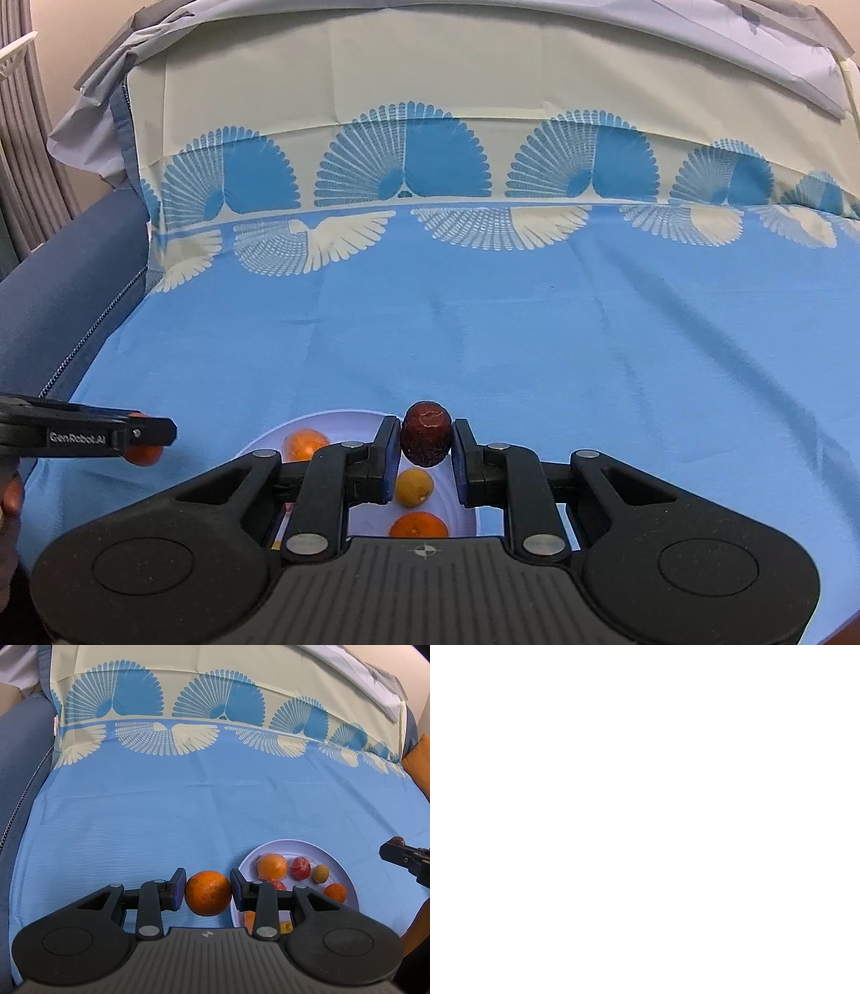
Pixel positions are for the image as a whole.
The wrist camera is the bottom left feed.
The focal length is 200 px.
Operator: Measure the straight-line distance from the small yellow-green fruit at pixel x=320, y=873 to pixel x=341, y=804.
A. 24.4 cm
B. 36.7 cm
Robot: A.
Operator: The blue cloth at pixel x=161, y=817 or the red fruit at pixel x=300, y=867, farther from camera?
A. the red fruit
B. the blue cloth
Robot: B.
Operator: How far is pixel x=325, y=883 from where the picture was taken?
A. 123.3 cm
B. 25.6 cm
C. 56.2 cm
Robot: B.
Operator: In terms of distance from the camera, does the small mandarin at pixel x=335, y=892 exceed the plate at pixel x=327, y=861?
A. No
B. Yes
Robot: A.
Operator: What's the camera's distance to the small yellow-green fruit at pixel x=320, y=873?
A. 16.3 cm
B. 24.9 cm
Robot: B.
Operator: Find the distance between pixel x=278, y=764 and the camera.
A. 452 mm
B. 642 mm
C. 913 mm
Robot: A.
